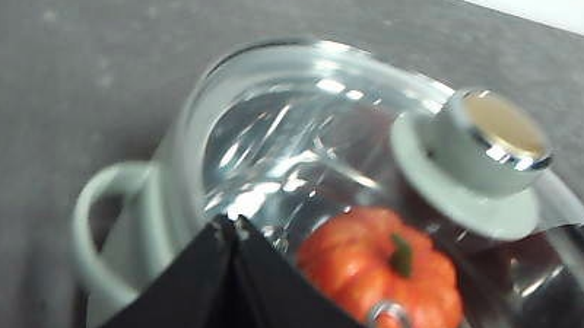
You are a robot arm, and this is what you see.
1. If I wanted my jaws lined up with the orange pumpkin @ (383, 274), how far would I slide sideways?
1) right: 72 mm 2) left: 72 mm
1)
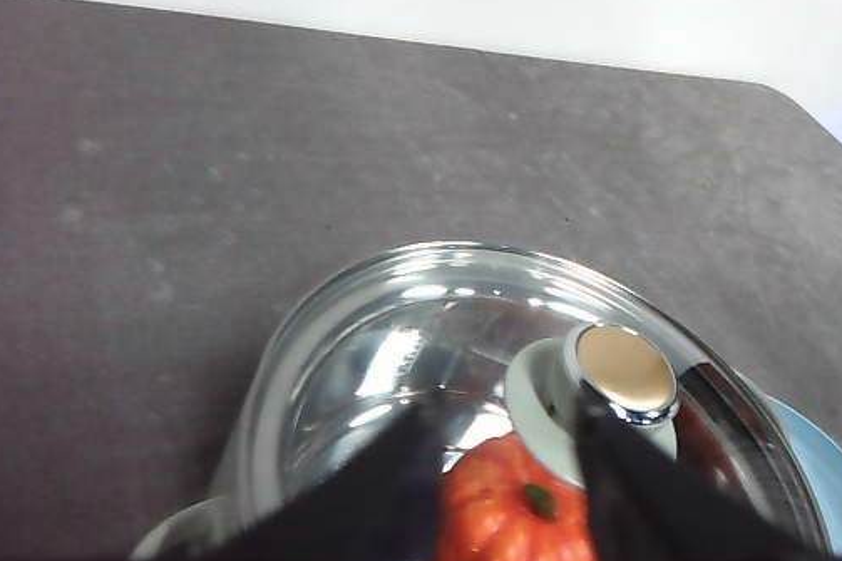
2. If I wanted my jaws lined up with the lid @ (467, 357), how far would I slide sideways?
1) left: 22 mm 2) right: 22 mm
1)
